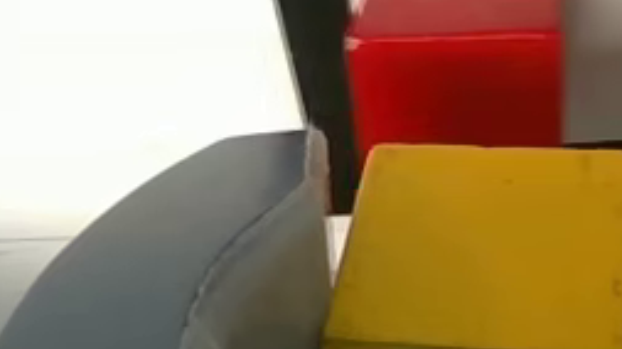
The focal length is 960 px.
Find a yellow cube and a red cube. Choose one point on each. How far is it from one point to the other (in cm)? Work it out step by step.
Yellow cube: pixel (490, 333), depth ≈ 11.3 cm
Red cube: pixel (458, 38), depth ≈ 17.7 cm
Difference in the image plane ≈ 4.8 cm
Depth difference = 17.7 − 11.3 = 6.4 cm
Straight-line distance = √(difference in the image plane² + depth difference²) = √(4.8² + 6.4²) = 8.0 cm
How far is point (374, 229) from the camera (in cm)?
12.9
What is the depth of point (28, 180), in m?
0.27
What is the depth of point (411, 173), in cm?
13.7
